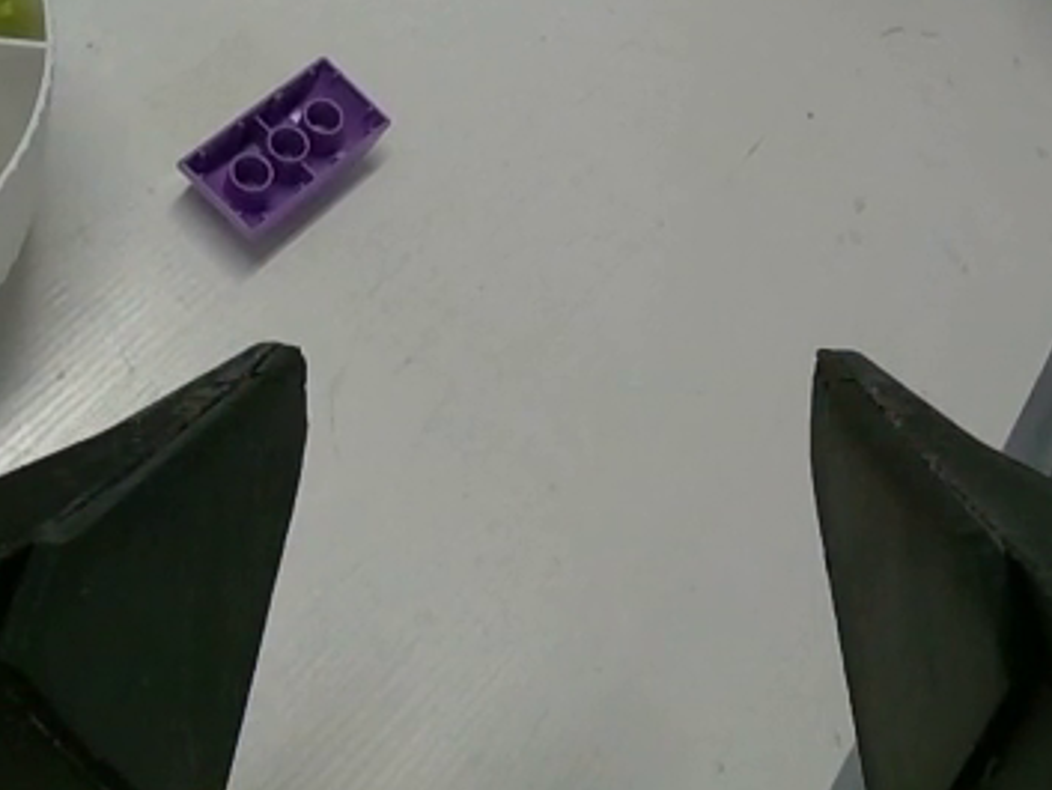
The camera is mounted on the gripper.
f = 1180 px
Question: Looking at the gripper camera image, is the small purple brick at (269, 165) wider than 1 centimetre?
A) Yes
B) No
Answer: A)

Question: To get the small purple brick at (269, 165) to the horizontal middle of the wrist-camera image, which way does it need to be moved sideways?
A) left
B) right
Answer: B)

